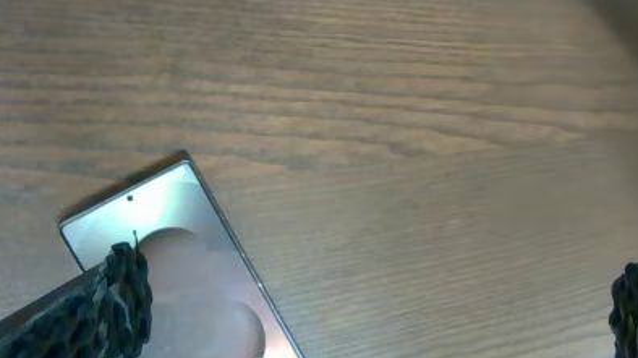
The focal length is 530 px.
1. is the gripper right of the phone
Yes
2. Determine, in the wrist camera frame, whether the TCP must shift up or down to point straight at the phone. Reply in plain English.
Shift down, then it points at the phone.
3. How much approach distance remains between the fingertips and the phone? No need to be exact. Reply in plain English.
Close to 141 millimetres.
